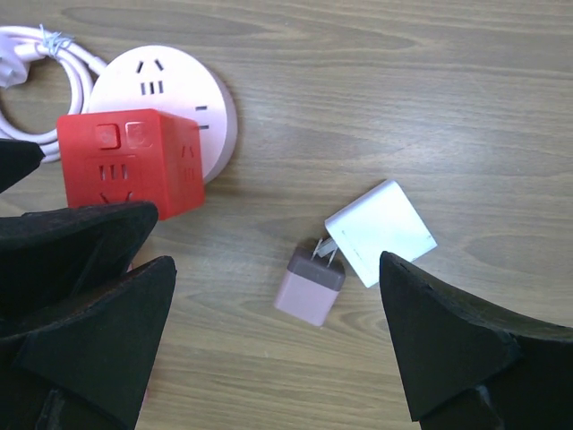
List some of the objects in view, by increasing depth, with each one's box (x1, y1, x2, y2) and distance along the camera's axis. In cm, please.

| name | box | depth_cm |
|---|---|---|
| white square charger | [318, 180, 437, 288] | 23.4 |
| white round power strip | [88, 46, 237, 183] | 23.5 |
| purple plug adapter | [274, 247, 346, 326] | 25.1 |

